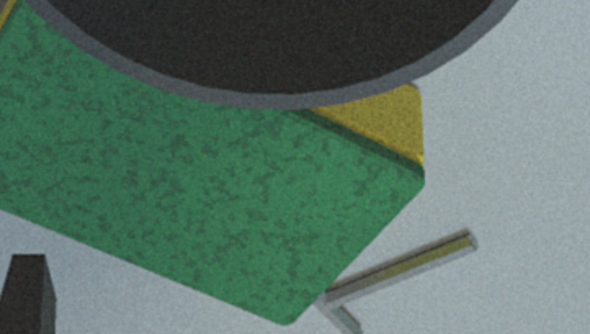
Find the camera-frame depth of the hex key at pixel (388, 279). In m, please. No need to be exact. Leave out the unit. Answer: 0.33
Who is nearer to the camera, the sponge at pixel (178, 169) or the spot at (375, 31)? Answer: spot at (375, 31)
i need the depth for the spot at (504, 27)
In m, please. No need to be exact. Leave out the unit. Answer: 0.28
